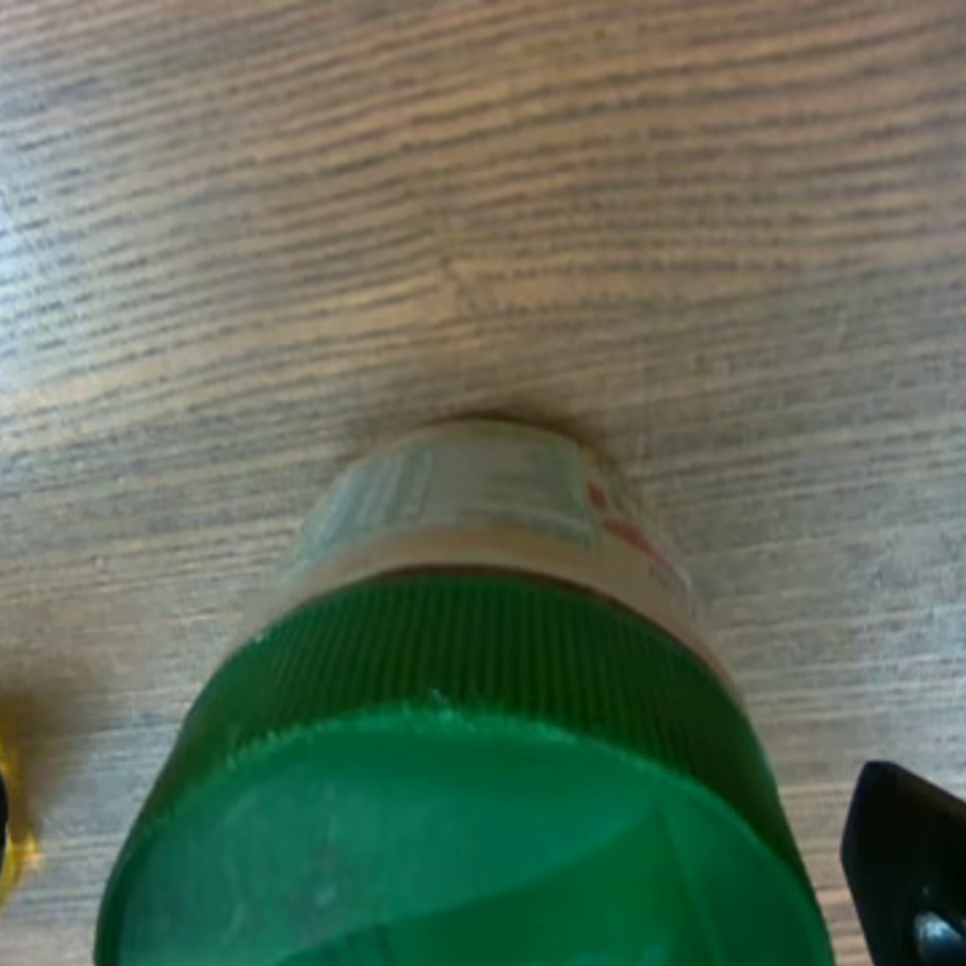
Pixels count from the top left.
From the jaws, how far left or right is the green screw lid? -> 0.4 cm to the right
To point my fingers straight at the green screw lid, up or down in my image? -> Up
The green screw lid is how far from the camera? -> 6.9 cm
